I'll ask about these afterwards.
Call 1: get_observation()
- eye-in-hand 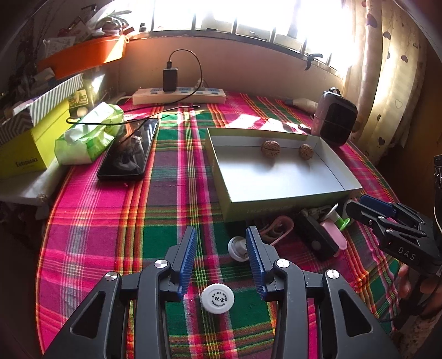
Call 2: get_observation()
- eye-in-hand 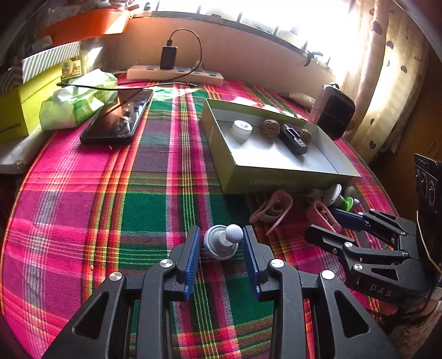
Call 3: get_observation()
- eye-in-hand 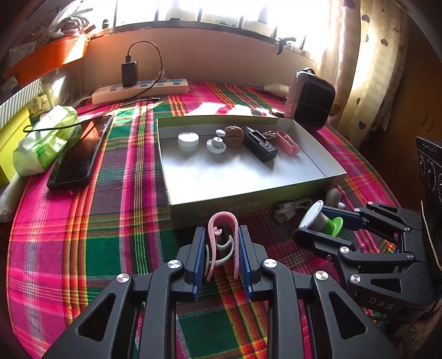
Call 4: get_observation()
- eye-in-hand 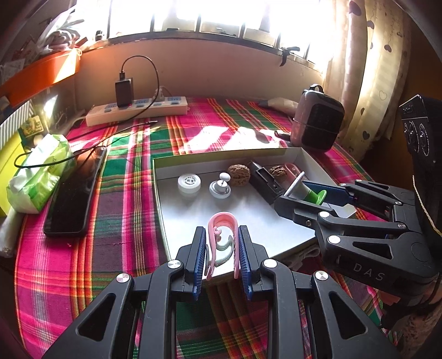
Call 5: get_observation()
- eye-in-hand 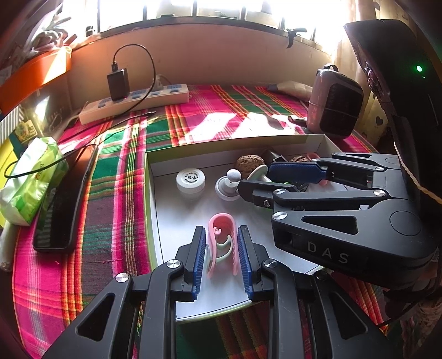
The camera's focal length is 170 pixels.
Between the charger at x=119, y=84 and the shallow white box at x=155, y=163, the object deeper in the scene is the charger.
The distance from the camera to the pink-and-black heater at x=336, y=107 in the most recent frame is 22.3 cm.
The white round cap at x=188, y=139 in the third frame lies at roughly 20.5 cm from the camera.
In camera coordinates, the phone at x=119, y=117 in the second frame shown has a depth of 18.5 cm.
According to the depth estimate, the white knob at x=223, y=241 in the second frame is 11.0 cm from the camera.
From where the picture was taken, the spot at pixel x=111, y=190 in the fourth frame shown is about 18.9 cm away.
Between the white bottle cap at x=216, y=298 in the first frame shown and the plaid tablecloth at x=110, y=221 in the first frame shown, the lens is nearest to the white bottle cap.
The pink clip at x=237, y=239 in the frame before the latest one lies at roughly 11.1 cm from the camera.
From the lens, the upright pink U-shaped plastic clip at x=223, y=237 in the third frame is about 12.6 cm away.
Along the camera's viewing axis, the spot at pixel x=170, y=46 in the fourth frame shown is 35.0 cm out.
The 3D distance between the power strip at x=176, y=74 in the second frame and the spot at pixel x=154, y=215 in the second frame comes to 37.8 cm.
